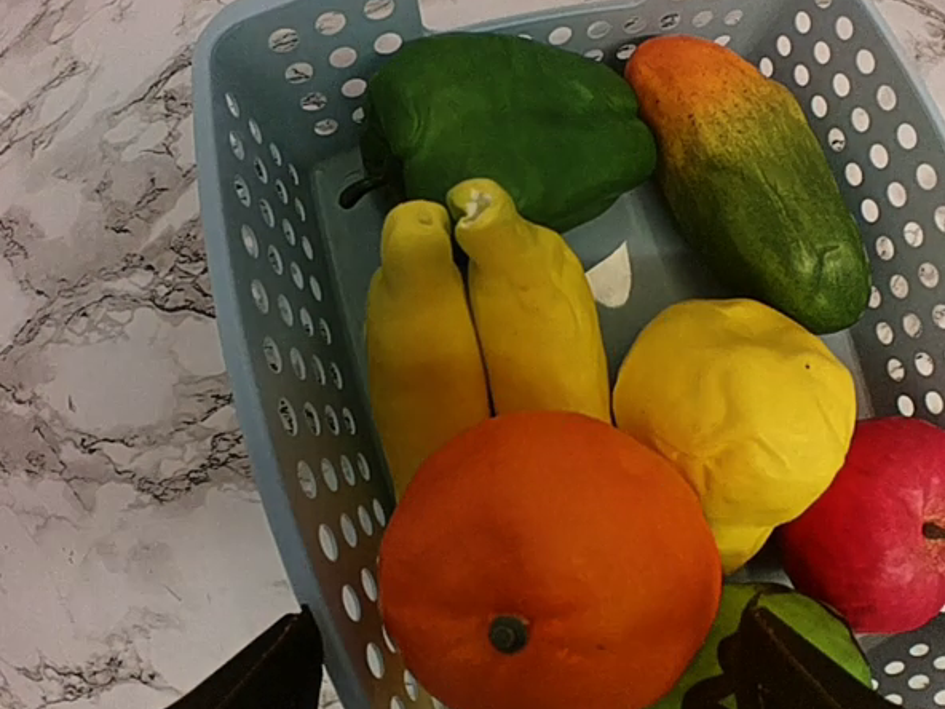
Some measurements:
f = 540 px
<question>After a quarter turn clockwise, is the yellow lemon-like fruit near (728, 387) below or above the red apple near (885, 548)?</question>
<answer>Above</answer>
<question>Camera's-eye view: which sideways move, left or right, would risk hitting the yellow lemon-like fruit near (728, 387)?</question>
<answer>Right</answer>
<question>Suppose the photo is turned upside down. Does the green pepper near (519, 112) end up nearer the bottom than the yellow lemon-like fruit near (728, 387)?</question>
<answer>Yes</answer>
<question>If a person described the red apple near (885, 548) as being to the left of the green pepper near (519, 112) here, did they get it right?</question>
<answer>No</answer>
